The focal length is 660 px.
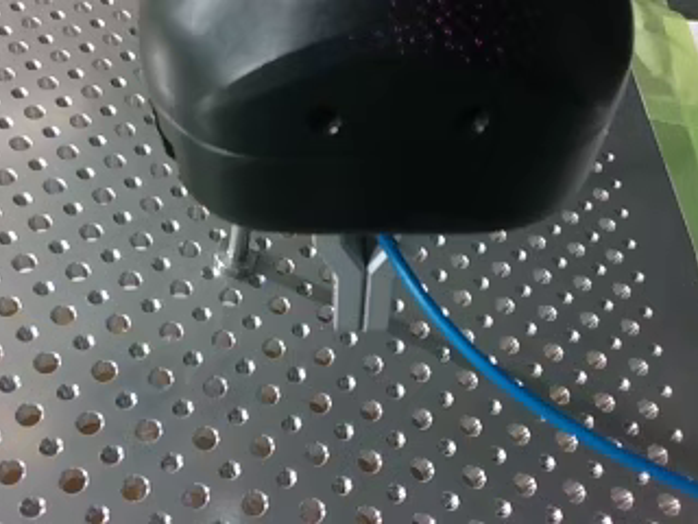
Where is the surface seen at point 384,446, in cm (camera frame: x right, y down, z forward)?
(1.3, 6.9, 24.6)

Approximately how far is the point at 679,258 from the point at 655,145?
0.081 metres

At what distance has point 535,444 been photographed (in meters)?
0.262

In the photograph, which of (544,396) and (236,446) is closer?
(236,446)

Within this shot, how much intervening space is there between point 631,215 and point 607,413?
11.9 cm

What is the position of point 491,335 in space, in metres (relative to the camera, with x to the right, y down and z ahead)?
(0.061, 0.031, 0.287)

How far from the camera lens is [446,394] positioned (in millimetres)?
266

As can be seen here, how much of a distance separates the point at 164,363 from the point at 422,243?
5.09 inches

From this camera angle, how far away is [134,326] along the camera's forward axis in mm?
248

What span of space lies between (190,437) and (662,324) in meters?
0.218

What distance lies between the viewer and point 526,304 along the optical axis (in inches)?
11.84

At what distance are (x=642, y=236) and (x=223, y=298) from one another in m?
0.214

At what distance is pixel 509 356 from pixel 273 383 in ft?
0.333

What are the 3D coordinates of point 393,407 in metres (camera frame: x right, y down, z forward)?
(0.017, 0.056, 0.256)

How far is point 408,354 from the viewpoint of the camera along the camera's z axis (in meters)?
0.271

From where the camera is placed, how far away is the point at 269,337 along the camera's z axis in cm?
26.0

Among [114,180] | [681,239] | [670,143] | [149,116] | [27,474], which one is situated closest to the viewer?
[27,474]

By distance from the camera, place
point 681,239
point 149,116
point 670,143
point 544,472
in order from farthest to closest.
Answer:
point 670,143, point 681,239, point 149,116, point 544,472

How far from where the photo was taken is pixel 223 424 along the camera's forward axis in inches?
9.26

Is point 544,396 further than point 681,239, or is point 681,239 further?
point 681,239

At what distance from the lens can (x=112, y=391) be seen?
232 millimetres

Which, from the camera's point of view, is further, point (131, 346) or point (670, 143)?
point (670, 143)

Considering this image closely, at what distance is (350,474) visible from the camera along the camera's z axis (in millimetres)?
237
